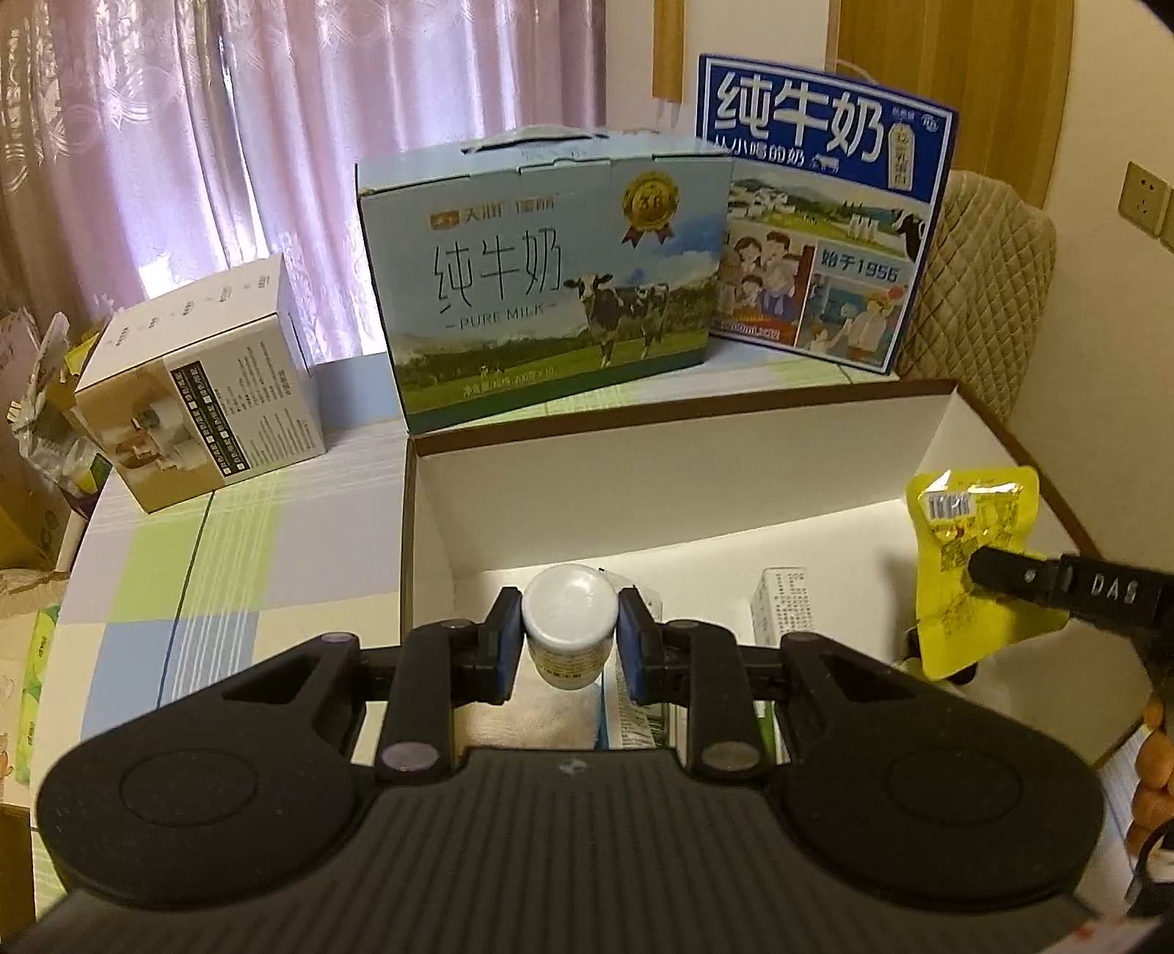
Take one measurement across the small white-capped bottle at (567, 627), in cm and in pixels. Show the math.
Actual size ~ 2.1 cm
Endpoints: (525, 627), (614, 627)
Size in pixels = 614 - 525 = 89 px
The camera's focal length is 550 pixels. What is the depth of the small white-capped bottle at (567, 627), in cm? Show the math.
Depth = focal length * actual size / size in pixels = 550 * 2.1 / 89 = 13.0 cm
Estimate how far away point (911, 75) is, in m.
0.406
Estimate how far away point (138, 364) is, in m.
0.292
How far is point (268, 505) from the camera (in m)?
0.378
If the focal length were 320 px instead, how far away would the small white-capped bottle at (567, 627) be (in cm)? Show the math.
Depth = focal length * actual size / size in pixels = 320 * 2.1 / 89 = 7.6 cm
